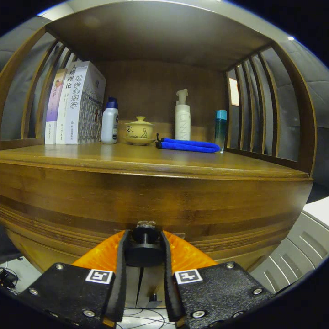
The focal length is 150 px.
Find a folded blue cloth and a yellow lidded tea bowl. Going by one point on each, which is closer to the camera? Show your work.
Folded blue cloth: pixel (189, 145), depth ≈ 30.5 cm
Yellow lidded tea bowl: pixel (138, 131), depth ≈ 34.2 cm
Compare the depths: 30.5 < 34.2
Closer: folded blue cloth
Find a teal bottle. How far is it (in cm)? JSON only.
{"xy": [220, 127], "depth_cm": 36.5}
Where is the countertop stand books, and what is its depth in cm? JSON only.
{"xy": [74, 105], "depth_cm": 27.8}
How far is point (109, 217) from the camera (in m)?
0.137
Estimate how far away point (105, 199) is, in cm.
13.2
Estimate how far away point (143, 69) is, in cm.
40.0
